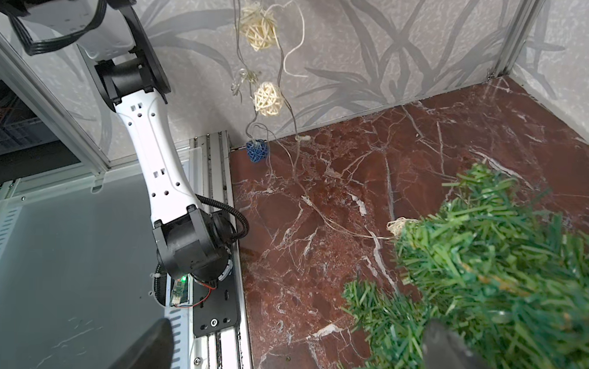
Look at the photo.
Depth estimate for the spot at (243, 336), please.
A: 450 mm
B: 729 mm
Answer: A: 450 mm
what is distance of the spot at (564, 287) to the camera
A: 50 mm
B: 105 mm
Answer: B: 105 mm
What's the camera's distance to the spot at (33, 187)?
A: 1346 mm
B: 677 mm
C: 341 mm
D: 2675 mm
Answer: B: 677 mm
Is the gap between the camera and the spot at (482, 185) smaller than 100 mm?
A: No
B: Yes
Answer: A: No
quick q: the spot at (56, 269) farther from cam than the spot at (144, 140)?
A: No
B: Yes
Answer: B: Yes
Quick one: depth of the spot at (252, 196)?
A: 321 mm
B: 591 mm
Answer: B: 591 mm
